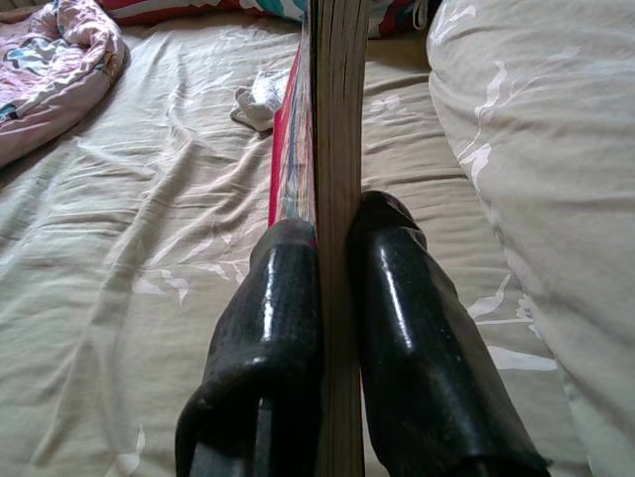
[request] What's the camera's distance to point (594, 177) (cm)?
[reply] Approx. 21.7 cm
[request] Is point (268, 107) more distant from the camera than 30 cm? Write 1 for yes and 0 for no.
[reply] 1
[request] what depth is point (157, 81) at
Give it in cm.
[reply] Approx. 63.3 cm
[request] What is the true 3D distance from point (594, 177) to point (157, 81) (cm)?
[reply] Approx. 62.0 cm
